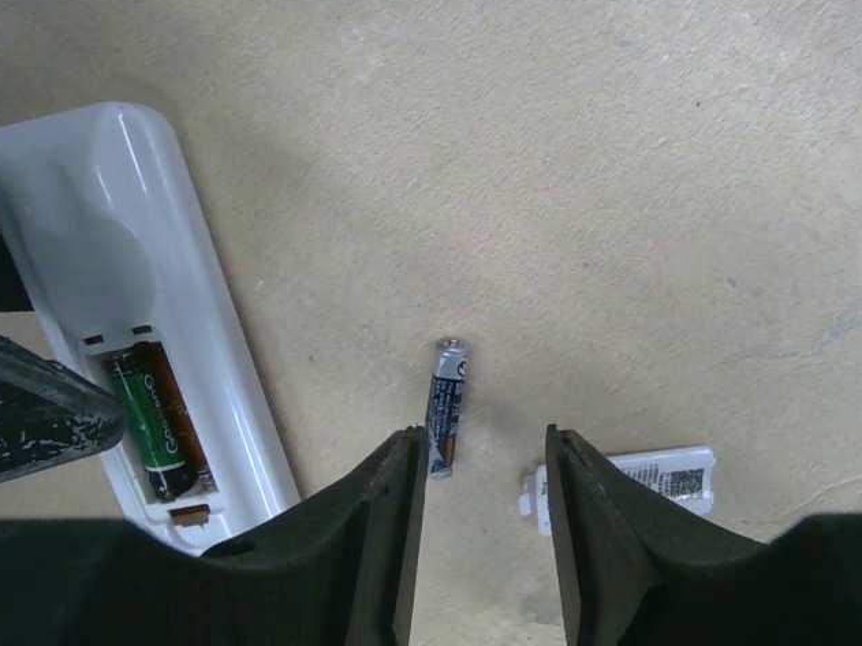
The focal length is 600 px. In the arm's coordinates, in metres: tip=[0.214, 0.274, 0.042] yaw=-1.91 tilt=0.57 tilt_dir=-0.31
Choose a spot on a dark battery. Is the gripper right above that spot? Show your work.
Dark battery: pixel (127, 365)
Where the gripper would land: (490, 388)
Gap right in the picture ~ -0.096 m
Gap up in the picture ~ 0.014 m
Picture right, in the arm's axes = (cos(yaw), sin(yaw)) = (cos(-1.91), sin(-1.91)) = (-0.333, -0.943)
Picture up, in the arm's axes = (-sin(yaw), cos(yaw)) = (0.943, -0.333)
Move = gap right * picture right + gap up * picture up = -0.096 * (-0.333, -0.943) + 0.014 * (0.943, -0.333) = (0.045, 0.086) m
New position = tip + move = (0.214, 0.274) + (0.045, 0.086) = (0.259, 0.360) m
Length of the move = sqrt(0.045**2 + 0.086**2) = 0.097 m
Lined up (within 0.02 m)? 0.097 >= 0.02, so no
